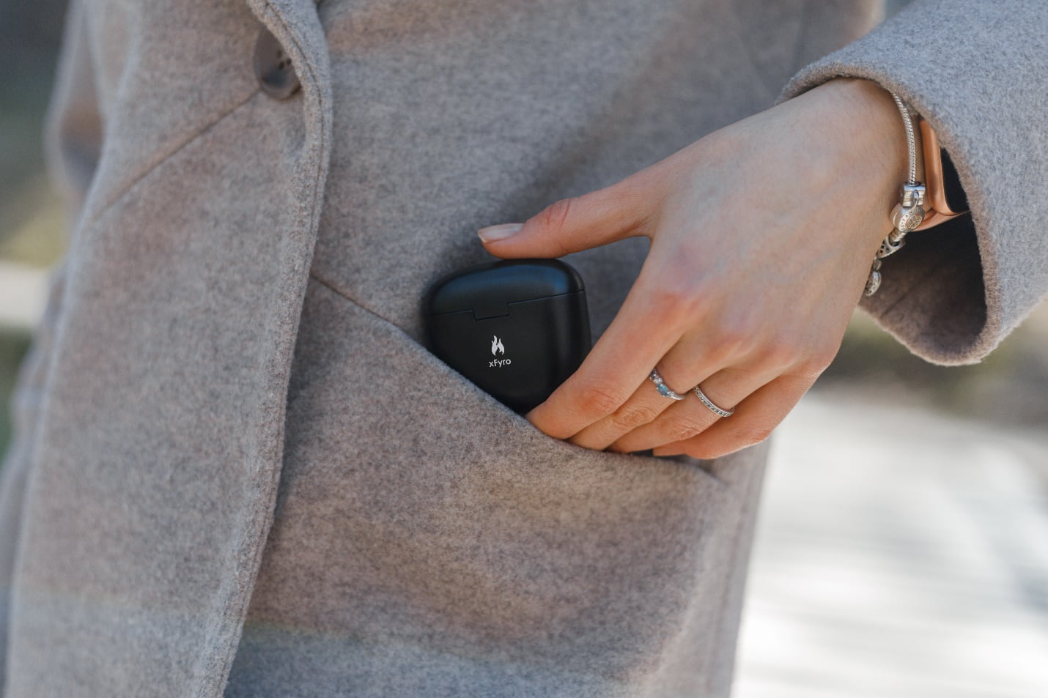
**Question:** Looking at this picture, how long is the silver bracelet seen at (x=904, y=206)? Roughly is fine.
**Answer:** 0.06 metres

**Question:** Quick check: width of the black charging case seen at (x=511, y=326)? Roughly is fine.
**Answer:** 0.05 metres

